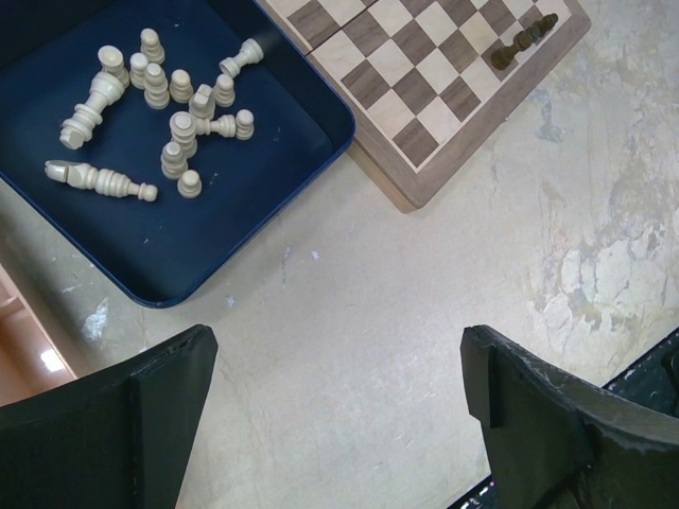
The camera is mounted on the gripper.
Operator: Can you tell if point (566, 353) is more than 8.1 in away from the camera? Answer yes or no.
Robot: Yes.
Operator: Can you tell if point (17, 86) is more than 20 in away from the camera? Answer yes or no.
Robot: No.
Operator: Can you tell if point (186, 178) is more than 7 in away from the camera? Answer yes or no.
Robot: Yes.
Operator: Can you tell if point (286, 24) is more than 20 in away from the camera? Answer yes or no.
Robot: No.
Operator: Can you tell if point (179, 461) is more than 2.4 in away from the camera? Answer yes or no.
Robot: Yes.
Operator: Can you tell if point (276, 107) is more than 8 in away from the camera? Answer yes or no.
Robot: Yes.
